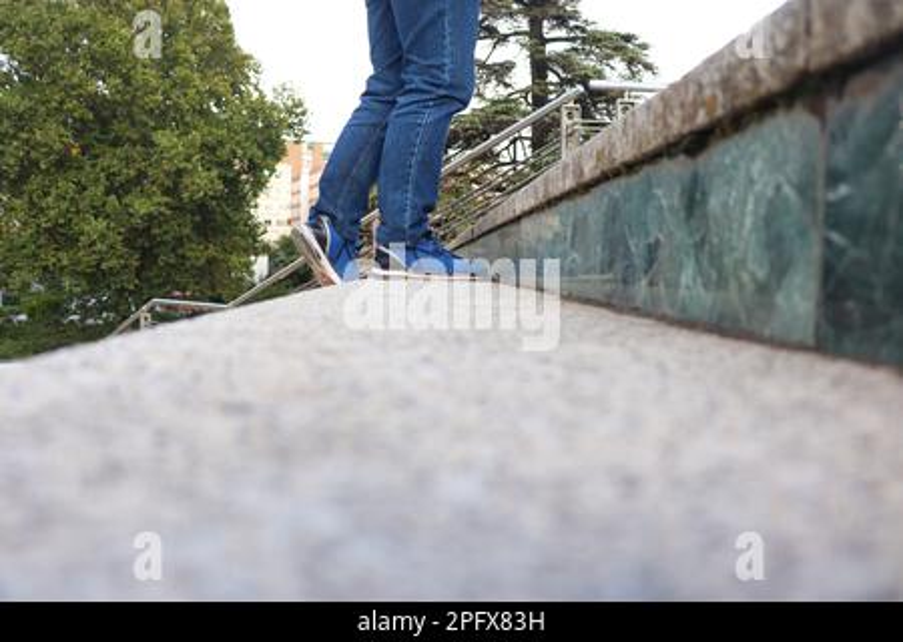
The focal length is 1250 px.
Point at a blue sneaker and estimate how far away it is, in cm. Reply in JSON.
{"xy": [426, 261], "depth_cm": 304.7}
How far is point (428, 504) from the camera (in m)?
1.581
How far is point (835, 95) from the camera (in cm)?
187.7
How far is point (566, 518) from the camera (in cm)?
156.5
